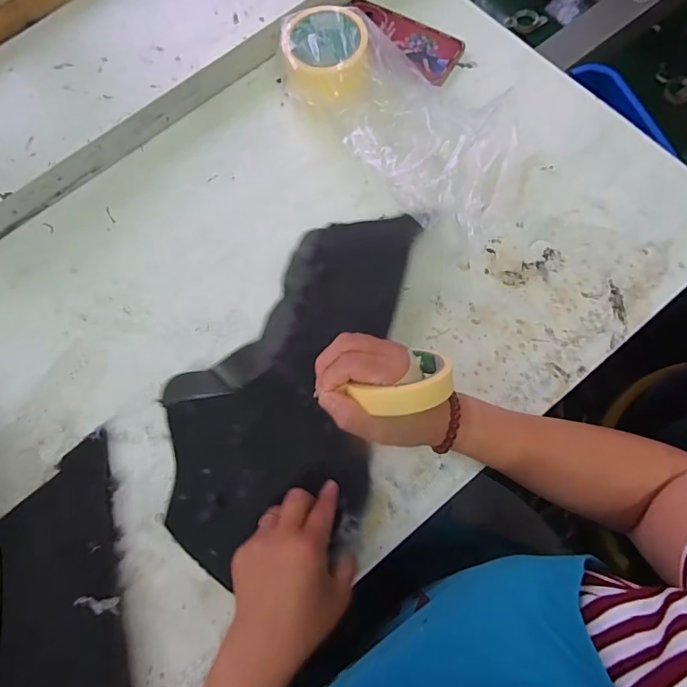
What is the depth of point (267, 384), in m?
0.415
